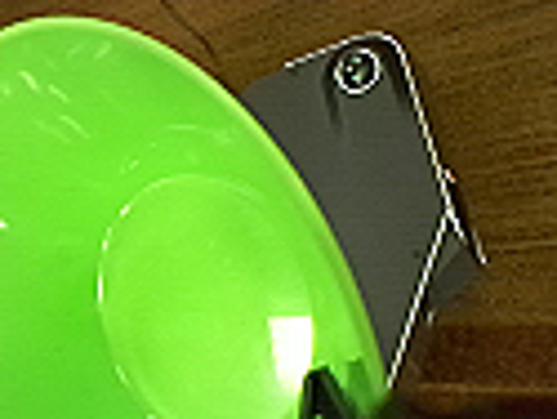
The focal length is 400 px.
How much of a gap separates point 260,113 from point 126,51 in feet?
1.38

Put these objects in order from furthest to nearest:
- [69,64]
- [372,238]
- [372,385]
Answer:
[372,238]
[69,64]
[372,385]

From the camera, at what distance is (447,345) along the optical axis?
28.42 inches

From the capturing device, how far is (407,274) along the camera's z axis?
1.379ft

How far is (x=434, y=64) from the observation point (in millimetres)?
711

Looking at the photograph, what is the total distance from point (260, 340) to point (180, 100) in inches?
3.73

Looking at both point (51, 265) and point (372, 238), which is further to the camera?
point (372, 238)

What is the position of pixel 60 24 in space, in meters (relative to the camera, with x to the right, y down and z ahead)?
(-0.073, -0.062, 0.135)

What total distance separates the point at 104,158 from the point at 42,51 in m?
0.04

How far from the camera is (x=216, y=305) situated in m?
0.16

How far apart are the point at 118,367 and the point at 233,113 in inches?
4.97

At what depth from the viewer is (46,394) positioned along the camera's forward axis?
0.546 feet

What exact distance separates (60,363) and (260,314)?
3.58 inches

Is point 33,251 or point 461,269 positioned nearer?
point 33,251

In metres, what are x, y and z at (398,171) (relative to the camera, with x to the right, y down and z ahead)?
(0.133, -0.042, 0.446)

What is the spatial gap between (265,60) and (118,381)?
0.78 m

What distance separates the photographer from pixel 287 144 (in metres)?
0.52

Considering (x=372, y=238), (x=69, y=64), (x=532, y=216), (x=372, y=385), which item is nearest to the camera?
(x=372, y=385)

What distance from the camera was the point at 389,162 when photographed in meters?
0.45

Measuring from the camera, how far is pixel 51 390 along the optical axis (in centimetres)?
16.8

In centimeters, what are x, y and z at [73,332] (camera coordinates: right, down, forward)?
(-8.9, 5.3, 17.6)

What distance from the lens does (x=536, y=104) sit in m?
0.65

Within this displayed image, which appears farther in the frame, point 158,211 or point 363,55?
point 363,55
